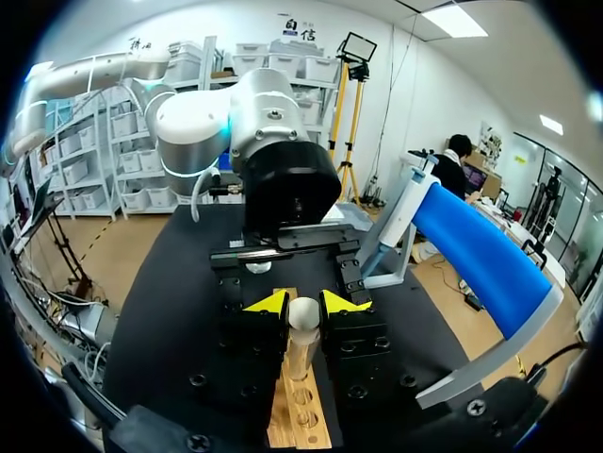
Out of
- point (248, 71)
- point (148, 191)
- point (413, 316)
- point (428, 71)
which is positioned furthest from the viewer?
point (428, 71)

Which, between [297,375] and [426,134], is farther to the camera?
[426,134]

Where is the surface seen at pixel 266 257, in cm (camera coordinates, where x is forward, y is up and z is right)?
(16.8, -3.2, -3.4)

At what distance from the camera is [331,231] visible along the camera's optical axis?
0.177 m

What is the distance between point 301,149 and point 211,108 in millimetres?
174

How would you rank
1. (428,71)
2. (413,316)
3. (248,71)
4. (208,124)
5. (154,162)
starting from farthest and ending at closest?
1. (428,71)
2. (154,162)
3. (248,71)
4. (413,316)
5. (208,124)

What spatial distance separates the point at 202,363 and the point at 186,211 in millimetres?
513

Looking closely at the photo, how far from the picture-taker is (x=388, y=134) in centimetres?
229.2

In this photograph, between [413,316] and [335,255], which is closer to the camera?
[335,255]

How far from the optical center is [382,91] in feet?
6.432

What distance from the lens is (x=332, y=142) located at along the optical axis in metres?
1.626

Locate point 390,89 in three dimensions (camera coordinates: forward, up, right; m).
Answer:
(1.943, 1.653, 1.075)

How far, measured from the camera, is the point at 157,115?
0.569ft

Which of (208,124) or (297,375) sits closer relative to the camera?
(297,375)

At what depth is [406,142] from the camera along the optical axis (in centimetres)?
239.6

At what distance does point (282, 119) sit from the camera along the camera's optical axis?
193 millimetres

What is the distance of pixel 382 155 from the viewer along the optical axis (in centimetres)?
243.4

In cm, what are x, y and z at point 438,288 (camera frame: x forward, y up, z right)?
(136.5, -58.7, 115.1)

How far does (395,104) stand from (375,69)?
0.537 metres

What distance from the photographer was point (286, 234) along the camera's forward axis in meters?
0.164

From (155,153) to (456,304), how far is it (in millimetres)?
2993

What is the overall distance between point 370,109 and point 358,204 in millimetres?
1201

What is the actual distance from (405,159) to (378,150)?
0.443m
